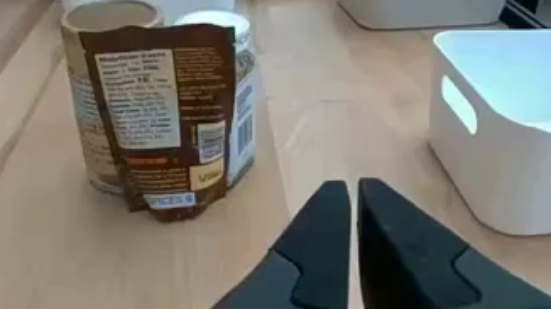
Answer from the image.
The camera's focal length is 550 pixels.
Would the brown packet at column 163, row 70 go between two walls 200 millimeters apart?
Yes.
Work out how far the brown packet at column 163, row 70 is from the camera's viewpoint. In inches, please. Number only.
11.6
